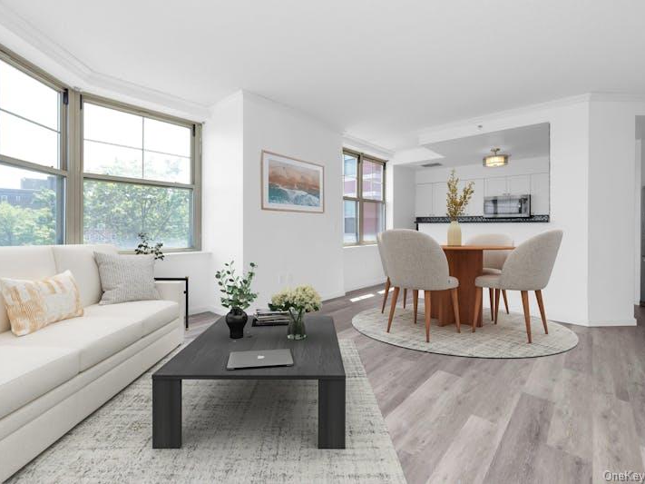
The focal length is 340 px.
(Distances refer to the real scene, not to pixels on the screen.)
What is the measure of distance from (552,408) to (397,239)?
1.63 meters

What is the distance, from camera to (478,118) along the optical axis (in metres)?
4.55

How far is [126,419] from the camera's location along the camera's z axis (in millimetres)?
1723

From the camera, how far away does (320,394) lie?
149 cm

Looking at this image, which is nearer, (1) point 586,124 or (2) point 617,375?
(2) point 617,375

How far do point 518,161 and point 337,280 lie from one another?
3969 mm

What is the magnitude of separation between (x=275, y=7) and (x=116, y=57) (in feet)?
5.24

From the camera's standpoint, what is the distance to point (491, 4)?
2285mm

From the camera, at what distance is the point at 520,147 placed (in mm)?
5314

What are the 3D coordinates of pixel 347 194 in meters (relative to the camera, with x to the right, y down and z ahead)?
(0.43, -0.82, 5.94)

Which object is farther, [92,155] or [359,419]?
[92,155]

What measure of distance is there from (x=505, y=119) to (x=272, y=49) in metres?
3.13

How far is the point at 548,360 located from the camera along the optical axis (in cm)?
260

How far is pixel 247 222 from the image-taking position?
372 centimetres

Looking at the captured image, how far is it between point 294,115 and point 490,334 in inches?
128

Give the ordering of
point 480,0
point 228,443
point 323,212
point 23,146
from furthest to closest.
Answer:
point 323,212
point 23,146
point 480,0
point 228,443

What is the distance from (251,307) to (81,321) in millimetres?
1852

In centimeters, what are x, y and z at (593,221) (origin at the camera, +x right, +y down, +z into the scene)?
(291, -22, 375)

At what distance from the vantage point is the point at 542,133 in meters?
4.55

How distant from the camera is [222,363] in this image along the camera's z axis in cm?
159

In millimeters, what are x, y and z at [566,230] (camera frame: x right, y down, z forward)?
(2724, -132, 3896)

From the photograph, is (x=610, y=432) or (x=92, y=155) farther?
(x=92, y=155)

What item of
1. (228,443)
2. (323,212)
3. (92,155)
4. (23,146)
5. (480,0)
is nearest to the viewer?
(228,443)
